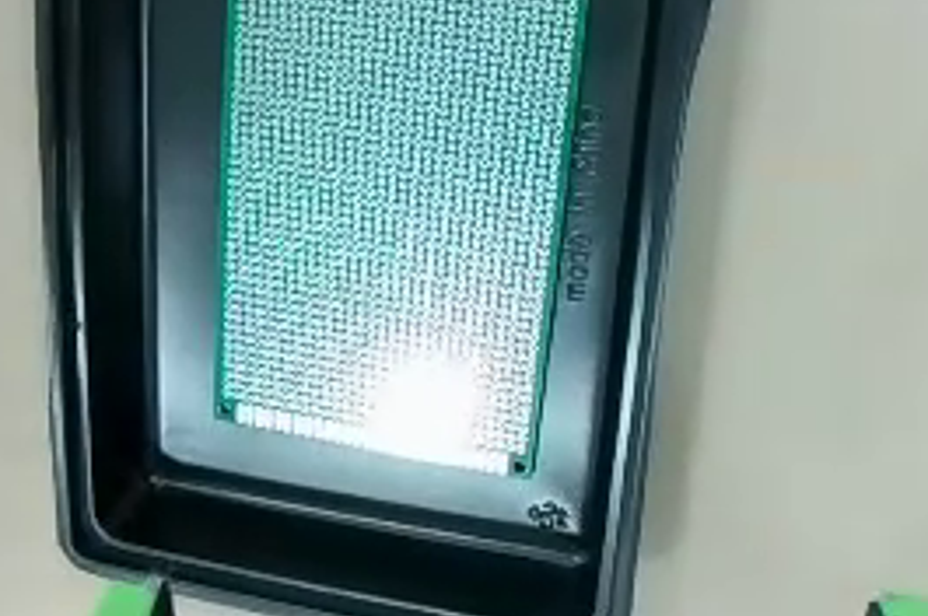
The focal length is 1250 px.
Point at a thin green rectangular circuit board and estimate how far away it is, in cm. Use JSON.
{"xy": [404, 71], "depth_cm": 26.5}
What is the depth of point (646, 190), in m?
0.23
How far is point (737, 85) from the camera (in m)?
0.25
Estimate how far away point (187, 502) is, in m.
0.30
